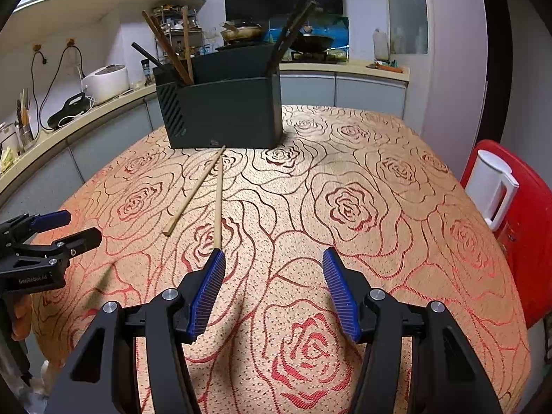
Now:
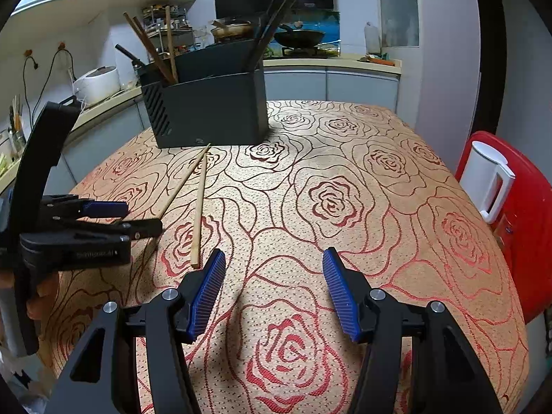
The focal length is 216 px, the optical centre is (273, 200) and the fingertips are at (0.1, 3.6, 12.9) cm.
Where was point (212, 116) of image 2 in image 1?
[228, 119]
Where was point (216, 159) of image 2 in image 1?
[232, 162]
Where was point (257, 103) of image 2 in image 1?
[274, 108]
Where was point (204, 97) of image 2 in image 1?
[221, 100]
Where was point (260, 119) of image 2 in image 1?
[276, 124]
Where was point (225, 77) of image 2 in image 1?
[243, 81]
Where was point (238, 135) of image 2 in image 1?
[254, 139]
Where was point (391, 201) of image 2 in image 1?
[403, 207]
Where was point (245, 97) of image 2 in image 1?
[262, 102]
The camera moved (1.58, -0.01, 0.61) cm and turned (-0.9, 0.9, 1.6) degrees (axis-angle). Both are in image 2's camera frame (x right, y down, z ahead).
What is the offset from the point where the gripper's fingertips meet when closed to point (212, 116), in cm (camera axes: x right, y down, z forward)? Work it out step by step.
Same point in image 1: (228, 119)
Lens distortion: too large to triangulate
Depth ≈ 30.6 cm
Right of the camera ≈ -9.5 cm
Down from the camera ≈ -13.0 cm
Offset = (right, down, depth) - fingertips = (-9.5, -13.0, 30.6) - (0.1, 3.6, 12.9) = (-9.6, -16.6, 17.7) cm
If I closed now, would that point be between the fingertips? no
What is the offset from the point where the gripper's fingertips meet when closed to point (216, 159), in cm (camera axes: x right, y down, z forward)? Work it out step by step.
Same point in image 1: (232, 162)
Lens distortion: too large to triangulate
Depth ≈ 29.7 cm
Right of the camera ≈ -8.3 cm
Down from the camera ≈ -5.8 cm
Offset = (right, down, depth) - fingertips = (-8.3, -5.8, 29.7) - (0.1, 3.6, 12.9) = (-8.4, -9.4, 16.8) cm
If I closed now, would that point be between the fingertips? no
